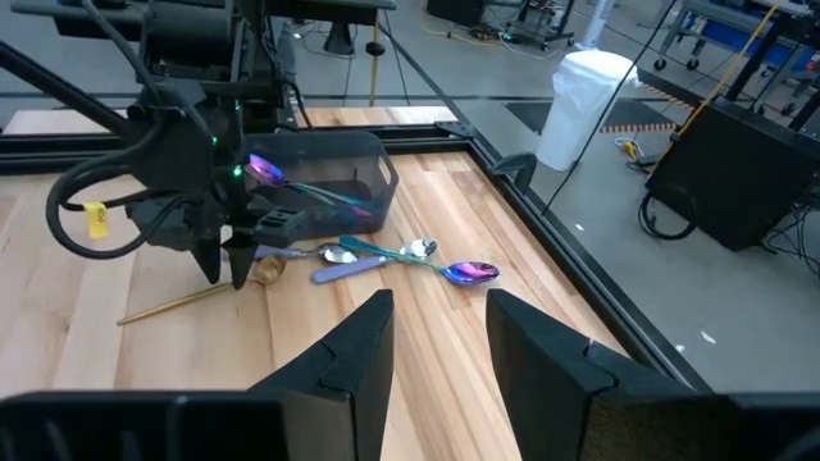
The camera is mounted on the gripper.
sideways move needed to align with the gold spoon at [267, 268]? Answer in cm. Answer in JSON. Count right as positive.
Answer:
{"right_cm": -17.6}
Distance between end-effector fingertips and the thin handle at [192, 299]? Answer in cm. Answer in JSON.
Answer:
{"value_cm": 42.1}
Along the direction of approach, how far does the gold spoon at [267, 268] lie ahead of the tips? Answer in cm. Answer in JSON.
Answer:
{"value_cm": 34.3}
